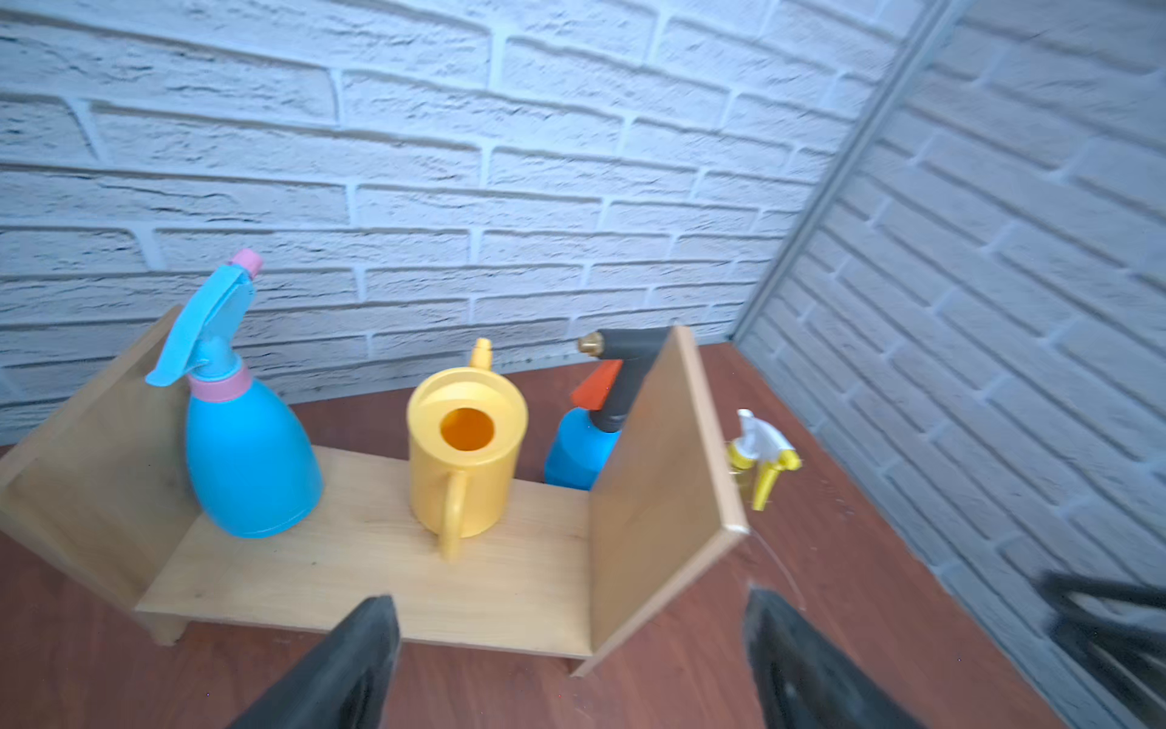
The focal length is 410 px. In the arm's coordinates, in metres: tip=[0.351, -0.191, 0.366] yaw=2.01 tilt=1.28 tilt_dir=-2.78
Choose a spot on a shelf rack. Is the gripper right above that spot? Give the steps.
Shelf rack: at (656, 492)
Spot straight below the gripper: below the image
Gap right in the image ≈ 0.091 m
Gap up in the image ≈ 0.113 m
Image right, in the arm's axes = (cos(yaw), sin(yaw)) = (cos(2.01), sin(2.01)) = (-0.425, 0.905)
Image up, in the arm's axes = (-sin(yaw), cos(yaw)) = (-0.905, -0.425)
Move = gap right * image right + gap up * image up = 0.091 * (-0.425, 0.905) + 0.113 * (-0.905, -0.425) = (-0.141, 0.034) m
New position = tip + move = (0.351, -0.191) + (-0.141, 0.034) = (0.210, -0.157) m
Distance to move = sqrt((-0.141)^2 + 0.034^2) = 0.145 m
Lined up (within 0.02 m)? 0.145 >= 0.02, so no
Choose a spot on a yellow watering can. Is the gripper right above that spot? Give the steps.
Yellow watering can: at (463, 479)
Spot straight below the gripper: below the image
Gap right in the image ≈ -0.039 m
Gap up in the image ≈ 0.134 m
Image right, in the arm's axes = (cos(yaw), sin(yaw)) = (cos(2.01), sin(2.01)) = (-0.425, 0.905)
Image up, in the arm's axes = (-sin(yaw), cos(yaw)) = (-0.905, -0.425)
Move = gap right * image right + gap up * image up = -0.039 * (-0.425, 0.905) + 0.134 * (-0.905, -0.425) = (-0.105, -0.092) m
New position = tip + move = (0.351, -0.191) + (-0.105, -0.092) = (0.246, -0.283) m
Distance to move = sqrt((-0.105)^2 + (-0.092)^2) = 0.140 m
Lined up (within 0.02 m)? 0.140 >= 0.02, so no
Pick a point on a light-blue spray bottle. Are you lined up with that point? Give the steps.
Light-blue spray bottle: at (253, 468)
Spot straight below the gripper: below the image
Gap right in the image ≈ -0.185 m
Gap up in the image ≈ 0.135 m
Image right, in the arm's axes = (cos(yaw), sin(yaw)) = (cos(2.01), sin(2.01)) = (-0.425, 0.905)
Image up, in the arm's axes = (-sin(yaw), cos(yaw)) = (-0.905, -0.425)
Move = gap right * image right + gap up * image up = -0.185 * (-0.425, 0.905) + 0.135 * (-0.905, -0.425) = (-0.044, -0.225) m
New position = tip + move = (0.351, -0.191) + (-0.044, -0.225) = (0.307, -0.416) m
Distance to move = sqrt((-0.044)^2 + (-0.225)^2) = 0.229 m
Lined up (within 0.02 m)? 0.229 >= 0.02, so no
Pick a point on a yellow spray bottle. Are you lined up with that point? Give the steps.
Yellow spray bottle: at (763, 454)
Spot straight below the gripper: below the image
Gap right in the image ≈ 0.248 m
Gap up in the image ≈ 0.211 m
Image right, in the arm's axes = (cos(yaw), sin(yaw)) = (cos(2.01), sin(2.01)) = (-0.425, 0.905)
Image up, in the arm's axes = (-sin(yaw), cos(yaw)) = (-0.905, -0.425)
Move = gap right * image right + gap up * image up = 0.248 * (-0.425, 0.905) + 0.211 * (-0.905, -0.425) = (-0.296, 0.135) m
New position = tip + move = (0.351, -0.191) + (-0.296, 0.135) = (0.055, -0.056) m
Distance to move = sqrt((-0.296)^2 + 0.135^2) = 0.325 m
Lined up (within 0.02 m)? 0.325 >= 0.02, so no
